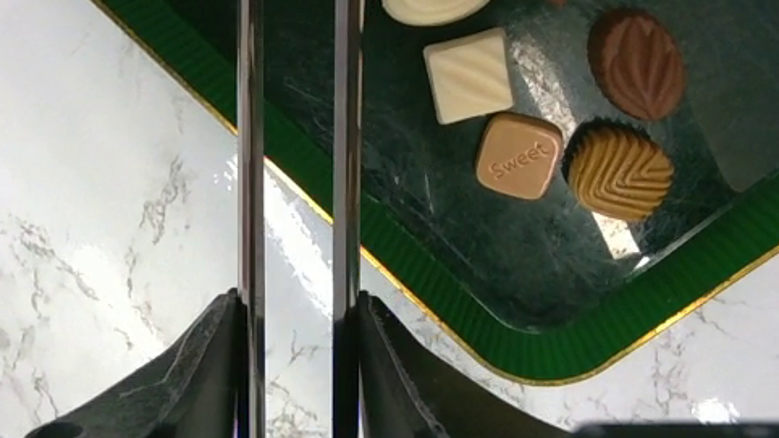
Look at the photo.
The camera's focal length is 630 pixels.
Input: How far do I shift left or right to line up with the tan square seen at (522, 146)? Answer in mm. Format: JSON Positive means left.
Output: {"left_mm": -74}
Input: What is the lateral distance, with direction, from the gripper tips to the green tray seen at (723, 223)? Answer in mm. Format: JSON Positive means left.
Output: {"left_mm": -141}
Input: If we only count the gripper's forward direction, how far is the green tray from the fingertips? Answer in mm. Format: JSON
Output: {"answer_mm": 52}
